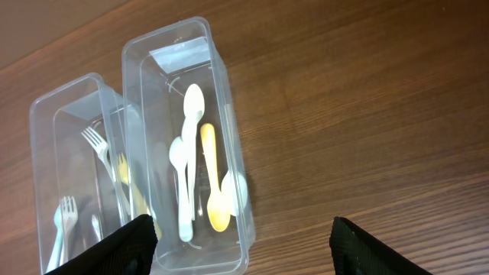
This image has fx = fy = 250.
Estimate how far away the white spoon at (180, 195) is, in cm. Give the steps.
Actual span ≈ 15.8 cm
Endpoints: (177, 137), (184, 241)
Span in the image = √((184 − 177)² + (241 − 137)²) = 104 px
Distance = focal length × actual span ÷ span in the image = 250 × 15.8 ÷ 104 = 38.0 cm
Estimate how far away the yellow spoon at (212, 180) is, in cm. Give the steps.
Actual span ≈ 15.9 cm
Endpoints: (202, 125), (221, 231)
Span in the image = √((221 − 202)² + (231 − 125)²) = 108 px
Distance = focal length × actual span ÷ span in the image = 250 × 15.9 ÷ 108 = 36.8 cm
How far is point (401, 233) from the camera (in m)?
0.301
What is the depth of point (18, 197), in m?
0.470
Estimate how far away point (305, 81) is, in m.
0.377
